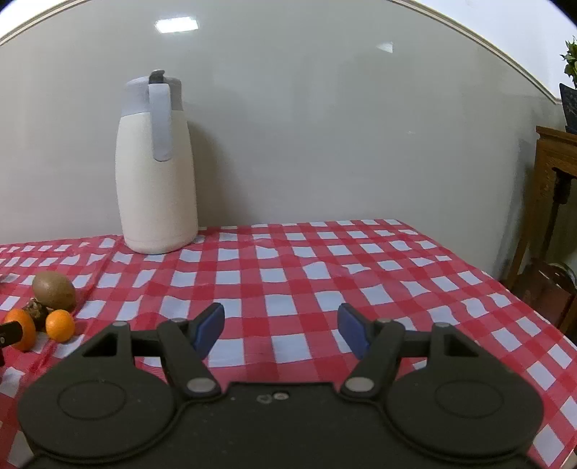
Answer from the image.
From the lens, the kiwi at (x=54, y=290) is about 209 mm away.
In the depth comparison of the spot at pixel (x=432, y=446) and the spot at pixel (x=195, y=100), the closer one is the spot at pixel (x=432, y=446).
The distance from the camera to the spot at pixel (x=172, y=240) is 377 mm.
